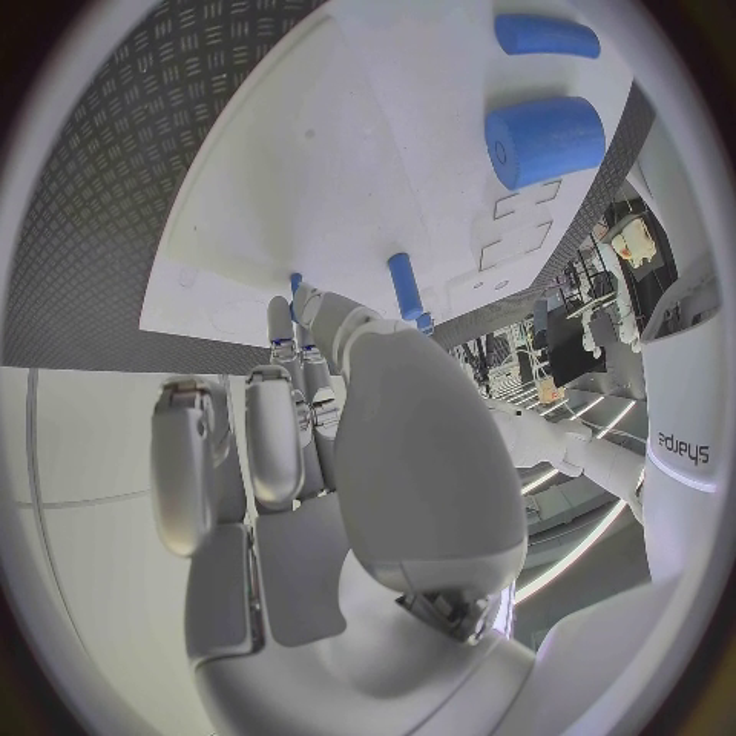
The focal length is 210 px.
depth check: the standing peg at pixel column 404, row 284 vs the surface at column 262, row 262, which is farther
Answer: The standing peg at pixel column 404, row 284
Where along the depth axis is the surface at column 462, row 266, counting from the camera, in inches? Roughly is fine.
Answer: 7 inches
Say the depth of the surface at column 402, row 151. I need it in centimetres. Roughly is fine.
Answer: 8 centimetres
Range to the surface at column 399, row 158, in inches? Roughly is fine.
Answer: 3 inches
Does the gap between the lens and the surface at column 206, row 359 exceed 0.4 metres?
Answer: No
